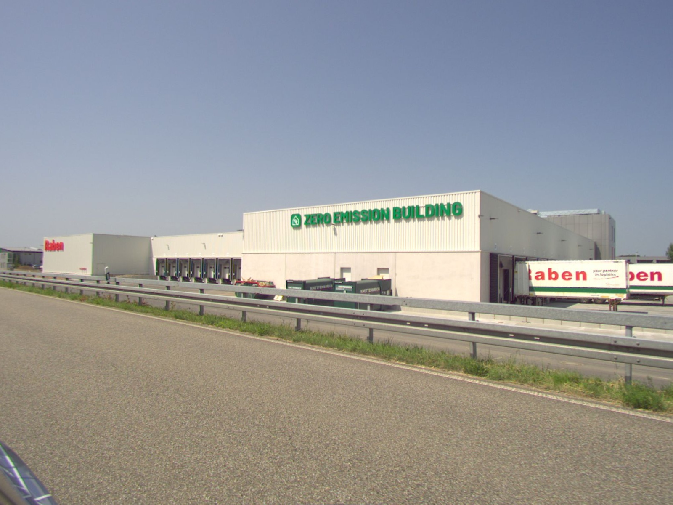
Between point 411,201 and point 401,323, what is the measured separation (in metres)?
9.92

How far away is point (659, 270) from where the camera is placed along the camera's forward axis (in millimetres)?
39949

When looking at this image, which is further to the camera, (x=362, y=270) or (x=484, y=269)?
(x=362, y=270)

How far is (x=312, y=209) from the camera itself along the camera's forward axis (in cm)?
3794

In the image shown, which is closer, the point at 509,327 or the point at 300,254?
the point at 509,327

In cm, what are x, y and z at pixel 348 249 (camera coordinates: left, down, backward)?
(-101, -25, -3534)

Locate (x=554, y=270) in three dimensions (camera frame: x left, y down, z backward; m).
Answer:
(-16.26, 1.29, -31.09)

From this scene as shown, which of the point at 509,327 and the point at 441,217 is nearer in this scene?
the point at 509,327

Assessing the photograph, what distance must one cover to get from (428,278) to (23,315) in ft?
79.9

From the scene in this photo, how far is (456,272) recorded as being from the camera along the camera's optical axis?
29209 mm

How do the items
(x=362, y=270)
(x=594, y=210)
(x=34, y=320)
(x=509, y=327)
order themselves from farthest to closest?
(x=594, y=210) > (x=362, y=270) > (x=509, y=327) > (x=34, y=320)

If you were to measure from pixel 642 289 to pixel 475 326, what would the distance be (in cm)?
2704

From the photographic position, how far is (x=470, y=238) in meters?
28.9

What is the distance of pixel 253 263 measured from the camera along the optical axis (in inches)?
1670

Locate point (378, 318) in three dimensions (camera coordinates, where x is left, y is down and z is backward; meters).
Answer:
(-2.85, 4.33, -28.28)

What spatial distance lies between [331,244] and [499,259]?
548 inches

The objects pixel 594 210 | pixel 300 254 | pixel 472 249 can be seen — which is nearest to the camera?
pixel 472 249

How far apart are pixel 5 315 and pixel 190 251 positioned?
68.4 meters

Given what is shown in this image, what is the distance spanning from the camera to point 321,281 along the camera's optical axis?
3204 centimetres

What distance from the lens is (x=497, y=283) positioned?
2928cm

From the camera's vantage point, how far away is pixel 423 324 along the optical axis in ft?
84.4

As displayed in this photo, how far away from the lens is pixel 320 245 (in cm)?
3723

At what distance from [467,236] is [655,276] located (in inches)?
968
